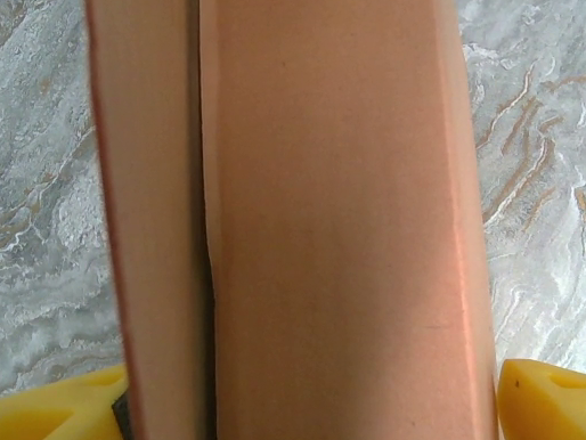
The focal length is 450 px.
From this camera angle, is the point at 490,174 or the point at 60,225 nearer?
the point at 490,174

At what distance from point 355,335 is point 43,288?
0.197 metres

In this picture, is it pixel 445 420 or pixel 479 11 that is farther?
pixel 479 11

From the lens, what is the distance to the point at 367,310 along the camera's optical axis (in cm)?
6.5

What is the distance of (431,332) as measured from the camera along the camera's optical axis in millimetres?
64

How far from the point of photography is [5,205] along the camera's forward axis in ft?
0.760

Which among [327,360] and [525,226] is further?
[525,226]

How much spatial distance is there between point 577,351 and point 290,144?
129 millimetres

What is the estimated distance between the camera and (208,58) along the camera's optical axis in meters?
0.071

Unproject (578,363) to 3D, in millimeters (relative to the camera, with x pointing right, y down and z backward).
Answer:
(93, 47, -138)

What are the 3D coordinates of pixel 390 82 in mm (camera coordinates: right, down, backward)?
(15, -21, -67)

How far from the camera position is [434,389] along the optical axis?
0.063 meters

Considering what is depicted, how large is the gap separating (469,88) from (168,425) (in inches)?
5.91

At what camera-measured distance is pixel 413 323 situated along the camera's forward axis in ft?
0.210

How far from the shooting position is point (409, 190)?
65 mm

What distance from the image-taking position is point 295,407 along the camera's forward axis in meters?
0.065

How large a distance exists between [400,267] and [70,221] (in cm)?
19.3
